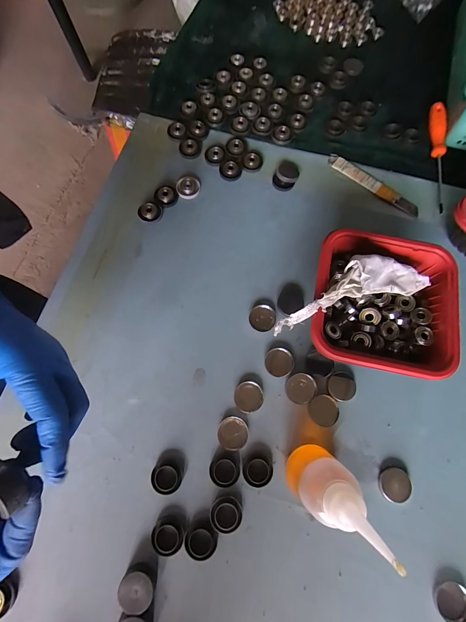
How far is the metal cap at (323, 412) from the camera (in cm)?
32.2
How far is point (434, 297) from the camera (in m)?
0.30
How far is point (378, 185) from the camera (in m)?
0.41
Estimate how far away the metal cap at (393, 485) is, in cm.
30.5
